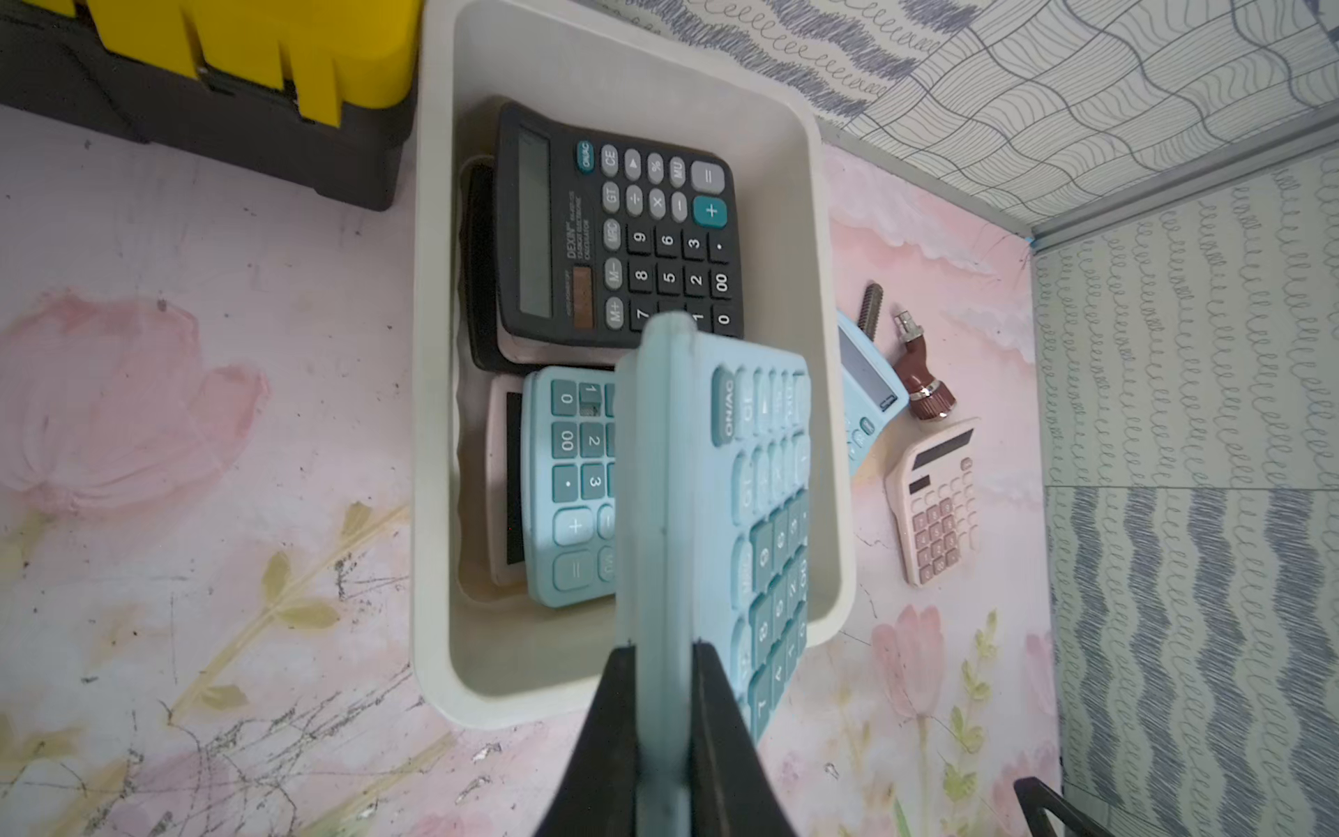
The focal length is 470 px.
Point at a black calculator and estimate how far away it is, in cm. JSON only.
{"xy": [616, 219], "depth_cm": 27.2}
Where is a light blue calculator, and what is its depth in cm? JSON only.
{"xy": [872, 385], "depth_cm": 43.6}
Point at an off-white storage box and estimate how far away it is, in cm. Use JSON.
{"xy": [509, 660], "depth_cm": 20.4}
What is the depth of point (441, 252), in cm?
18.3
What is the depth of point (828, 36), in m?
0.426
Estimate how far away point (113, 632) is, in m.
0.235
